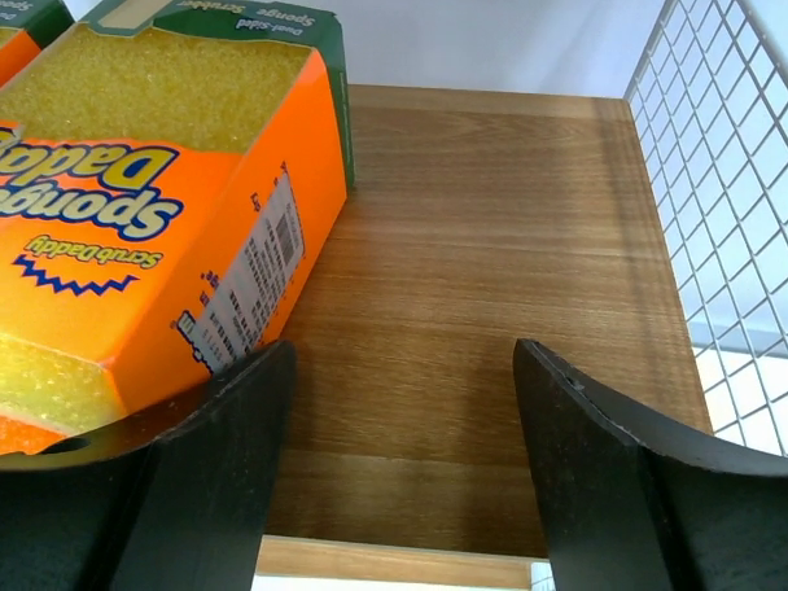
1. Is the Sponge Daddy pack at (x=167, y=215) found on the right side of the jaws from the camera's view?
no
